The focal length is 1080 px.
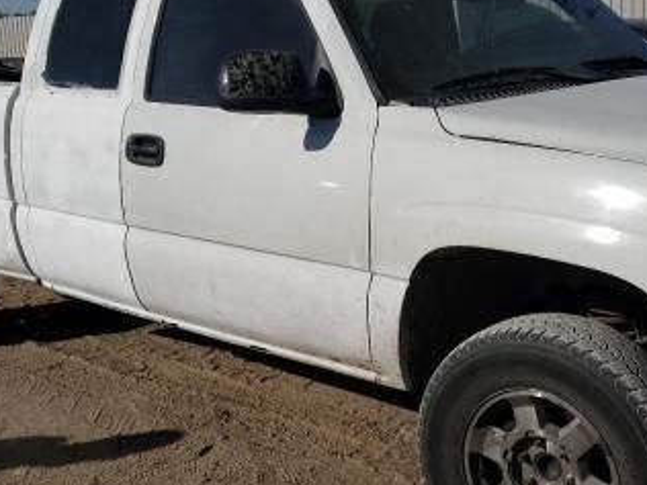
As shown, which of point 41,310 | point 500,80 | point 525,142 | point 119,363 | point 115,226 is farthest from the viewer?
point 41,310

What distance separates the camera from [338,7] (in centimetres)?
368

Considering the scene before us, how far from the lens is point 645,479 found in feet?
9.14

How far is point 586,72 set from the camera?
385cm

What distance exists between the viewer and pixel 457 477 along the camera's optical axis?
10.6 ft

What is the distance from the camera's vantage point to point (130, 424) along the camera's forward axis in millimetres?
4656

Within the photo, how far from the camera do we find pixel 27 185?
15.9 ft

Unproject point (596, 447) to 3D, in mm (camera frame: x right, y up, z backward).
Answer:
(755, -566, -2943)

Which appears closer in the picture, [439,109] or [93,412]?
[439,109]

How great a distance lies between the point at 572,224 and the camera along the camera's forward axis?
2856 mm

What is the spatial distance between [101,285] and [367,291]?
1.54 m

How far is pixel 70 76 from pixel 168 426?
1537 mm

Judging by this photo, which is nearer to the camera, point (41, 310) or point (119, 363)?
point (119, 363)

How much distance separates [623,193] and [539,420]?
712mm

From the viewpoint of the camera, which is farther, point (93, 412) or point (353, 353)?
point (93, 412)

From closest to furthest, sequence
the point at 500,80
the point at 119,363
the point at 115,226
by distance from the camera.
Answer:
1. the point at 500,80
2. the point at 115,226
3. the point at 119,363

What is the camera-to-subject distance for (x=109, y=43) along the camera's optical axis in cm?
452

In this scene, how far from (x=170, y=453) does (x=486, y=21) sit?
2078 millimetres

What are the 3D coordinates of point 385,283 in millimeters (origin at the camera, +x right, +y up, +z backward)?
(200, -130, -3439)

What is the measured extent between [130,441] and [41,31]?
6.06 feet

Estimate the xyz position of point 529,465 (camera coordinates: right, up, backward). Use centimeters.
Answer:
(60, -65, -310)

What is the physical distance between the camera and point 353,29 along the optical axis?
363cm

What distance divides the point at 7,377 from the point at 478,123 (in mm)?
3100
